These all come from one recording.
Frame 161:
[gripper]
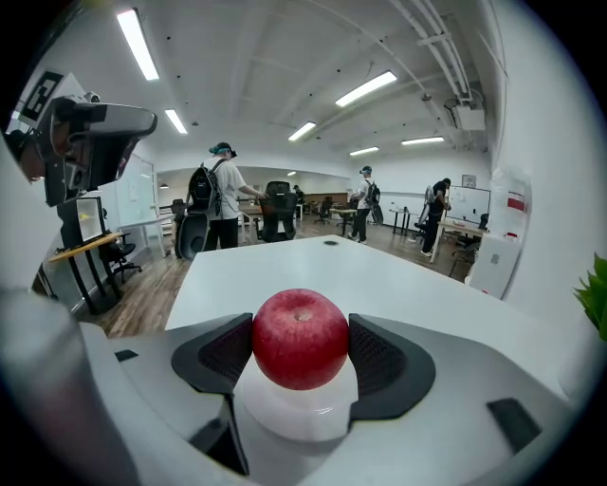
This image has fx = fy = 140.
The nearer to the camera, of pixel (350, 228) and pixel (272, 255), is pixel (272, 255).
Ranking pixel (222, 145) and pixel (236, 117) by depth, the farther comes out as pixel (236, 117).
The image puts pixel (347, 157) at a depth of 5.8 m.
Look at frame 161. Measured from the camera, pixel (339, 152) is 5.6 m away.
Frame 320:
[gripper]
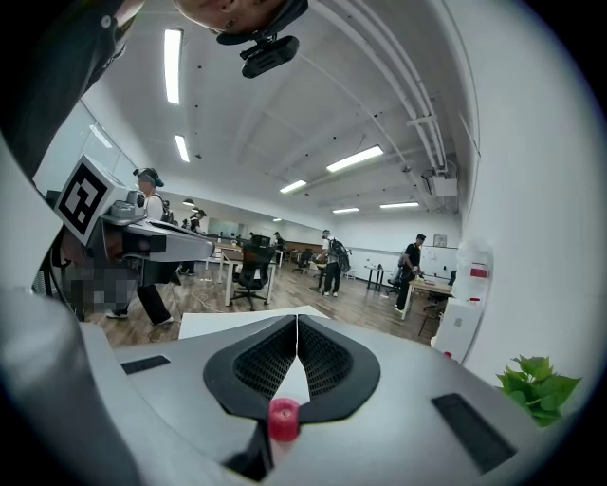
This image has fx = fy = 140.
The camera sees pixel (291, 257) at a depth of 6.3 m.
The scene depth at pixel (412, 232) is 4.6 m.
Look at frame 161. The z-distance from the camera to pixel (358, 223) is 3.3 m.
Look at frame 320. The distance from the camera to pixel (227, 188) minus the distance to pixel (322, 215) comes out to -2.1 m.
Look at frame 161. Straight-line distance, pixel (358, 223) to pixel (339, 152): 4.1 m.
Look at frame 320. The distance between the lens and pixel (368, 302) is 3.3 m.
